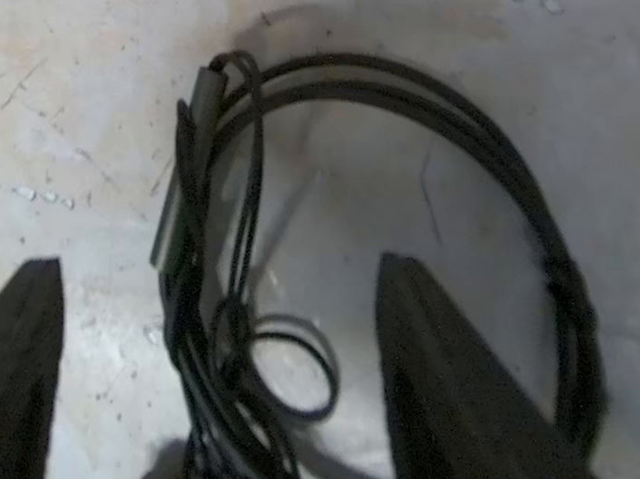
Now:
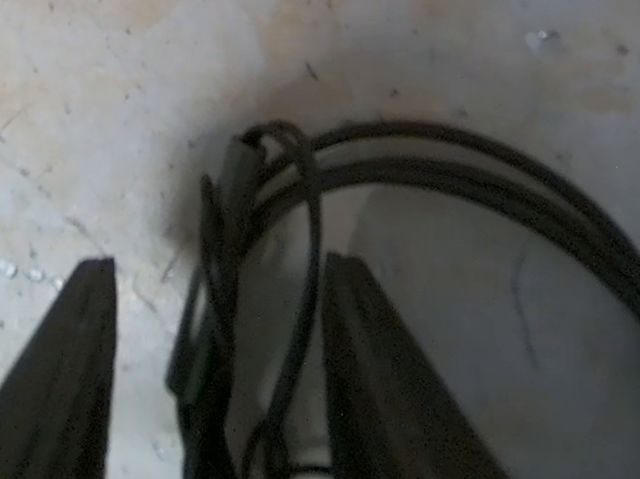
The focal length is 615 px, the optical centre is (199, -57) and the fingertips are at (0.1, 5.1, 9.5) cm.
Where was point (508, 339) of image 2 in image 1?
[417, 221]
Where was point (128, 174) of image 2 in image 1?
[124, 110]
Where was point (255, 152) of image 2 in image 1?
[219, 78]
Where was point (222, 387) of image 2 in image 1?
[195, 271]
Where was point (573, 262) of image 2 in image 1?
[465, 155]
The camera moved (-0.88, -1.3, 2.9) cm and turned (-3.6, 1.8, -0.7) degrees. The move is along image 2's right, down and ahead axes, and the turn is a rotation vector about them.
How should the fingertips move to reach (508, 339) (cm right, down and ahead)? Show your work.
In image 1: (417, 221)
Lens distortion: small
With the camera's turn undone = (417, 221) rotated by (3.6, -1.8, 0.7) degrees = (387, 176)
Disparity in y = 176 - 339 = -163 px
Pixels from centre = 176 - (-57) = 233 px
Depth = (focal length * move down - pixels from centre * move ahead) / disparity = (615 * (-1.3) - 233 * 2.9) / (-163) = (-799.5 - 675.7) / (-163) = -1475.2 / (-163) = 9.1 cm
Right of the camera ≈ 4.5 cm
Down from the camera ≈ 5.5 cm
From the fingertips = (right, down, depth) - fingertips = (4.5, 5.5, 9.1) - (0.1, 5.1, 9.5) = (4.4, 0.4, -0.4) cm
Is that point where the fingertips would close? maybe
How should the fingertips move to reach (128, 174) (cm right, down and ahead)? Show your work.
In image 1: (124, 110)
Lens distortion: small
With the camera's turn undone = (124, 110) rotated by (3.6, -1.8, 0.7) degrees = (104, 69)
Disparity in y = 69 - 174 = -105 px
Pixels from centre = 69 - (-57) = 126 px
Depth = (focal length * move down - pixels from centre * move ahead) / disparity = (615 * (-1.3) - 126 * 2.9) / (-105) = (-799.5 - 365.4) / (-105) = -1164.9 / (-105) = 11.1 cm
Right of the camera ≈ -1.3 cm
Down from the camera ≈ 3.9 cm
From the fingertips = (right, down, depth) - fingertips = (-1.3, 3.9, 11.1) - (0.1, 5.1, 9.5) = (-1.4, -1.2, 1.6) cm
Is that point where the fingertips would close? no
